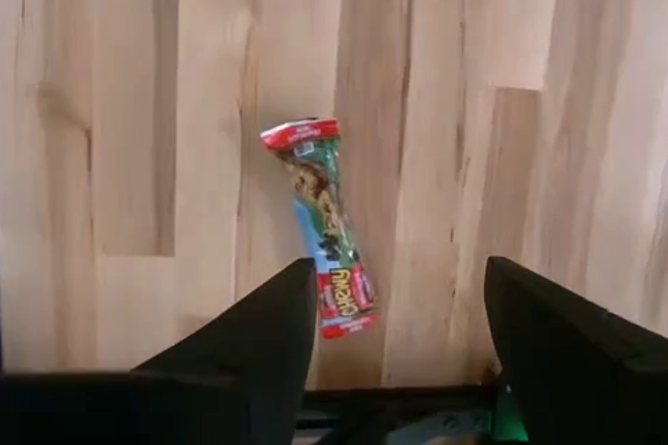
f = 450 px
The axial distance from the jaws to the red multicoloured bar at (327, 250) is 13 centimeters.
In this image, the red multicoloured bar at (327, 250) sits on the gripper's left.
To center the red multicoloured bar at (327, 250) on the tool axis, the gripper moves 3 centimeters to the left and 6 centimeters down.
